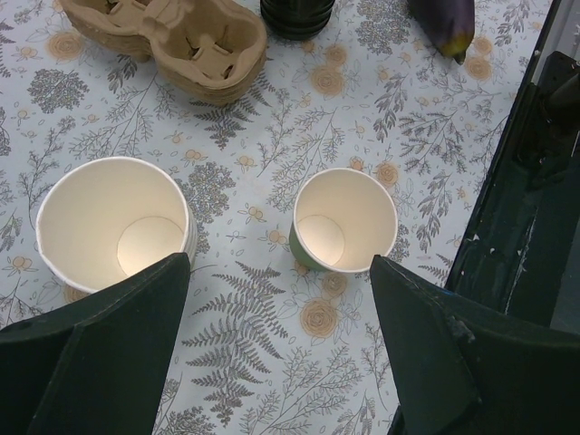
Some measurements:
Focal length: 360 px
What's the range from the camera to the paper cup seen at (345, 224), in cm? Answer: 38.5 centimetres.
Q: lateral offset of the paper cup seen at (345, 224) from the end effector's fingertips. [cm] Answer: Right: 6.8 centimetres.
